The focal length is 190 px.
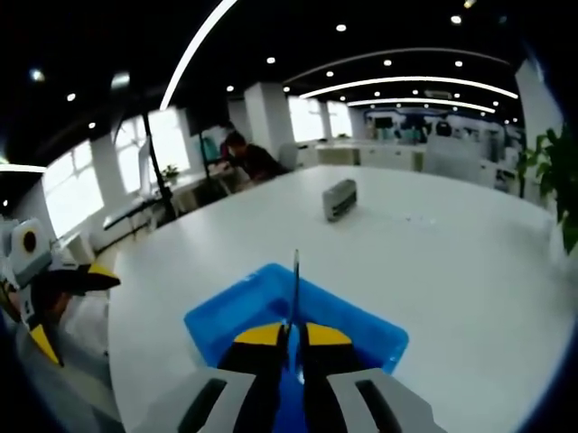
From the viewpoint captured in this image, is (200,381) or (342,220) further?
(342,220)

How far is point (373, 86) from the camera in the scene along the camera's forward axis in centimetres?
373.4

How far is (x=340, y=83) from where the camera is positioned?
142.45 inches

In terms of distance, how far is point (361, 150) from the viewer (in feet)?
7.804

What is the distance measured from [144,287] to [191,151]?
4.099m

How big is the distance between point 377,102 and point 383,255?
6.130 meters

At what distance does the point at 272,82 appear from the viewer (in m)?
3.089

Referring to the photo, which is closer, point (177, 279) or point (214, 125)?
point (177, 279)

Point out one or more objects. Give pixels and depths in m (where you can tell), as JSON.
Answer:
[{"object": "container", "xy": [272, 311], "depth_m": 0.216}, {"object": "tweezers", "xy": [296, 285]}]

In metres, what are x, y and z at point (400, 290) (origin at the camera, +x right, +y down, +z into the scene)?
(0.139, 0.077, 0.209)

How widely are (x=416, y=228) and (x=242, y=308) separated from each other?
0.347 meters

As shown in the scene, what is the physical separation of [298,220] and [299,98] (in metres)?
5.342

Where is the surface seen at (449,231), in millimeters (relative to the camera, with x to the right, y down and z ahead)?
(321, 1, 294)

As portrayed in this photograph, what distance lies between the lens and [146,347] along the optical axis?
16.5 cm

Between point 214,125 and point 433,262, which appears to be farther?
point 214,125

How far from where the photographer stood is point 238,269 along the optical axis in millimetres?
311

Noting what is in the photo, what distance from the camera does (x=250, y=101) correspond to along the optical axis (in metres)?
3.300

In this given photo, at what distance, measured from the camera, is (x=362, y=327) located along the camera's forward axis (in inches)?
5.42
